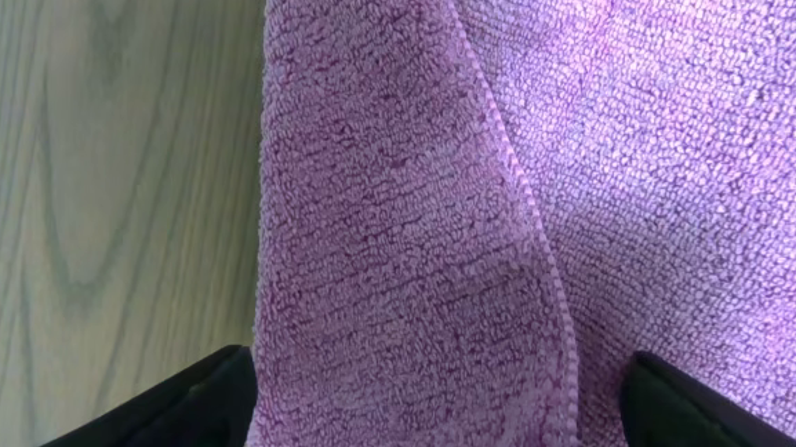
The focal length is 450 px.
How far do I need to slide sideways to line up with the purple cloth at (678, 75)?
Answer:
5.2cm to the right
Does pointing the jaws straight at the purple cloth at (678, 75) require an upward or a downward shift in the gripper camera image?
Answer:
Up
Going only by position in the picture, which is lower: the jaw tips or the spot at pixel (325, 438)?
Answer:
The spot at pixel (325, 438)
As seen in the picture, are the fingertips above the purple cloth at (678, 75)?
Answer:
No
